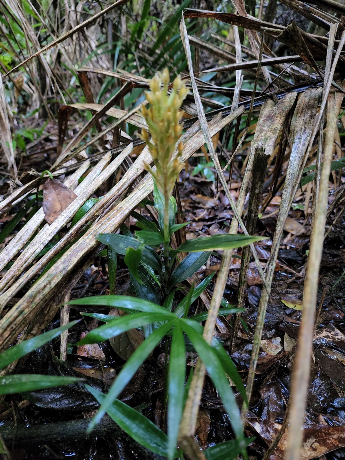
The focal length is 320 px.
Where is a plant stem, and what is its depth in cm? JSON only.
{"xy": [166, 237], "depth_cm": 31.1}
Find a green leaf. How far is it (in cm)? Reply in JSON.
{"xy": [215, 375], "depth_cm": 22.7}
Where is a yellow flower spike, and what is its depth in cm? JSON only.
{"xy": [164, 133], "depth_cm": 25.4}
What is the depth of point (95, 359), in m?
0.447
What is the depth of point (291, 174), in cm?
36.4
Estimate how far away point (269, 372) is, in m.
0.437
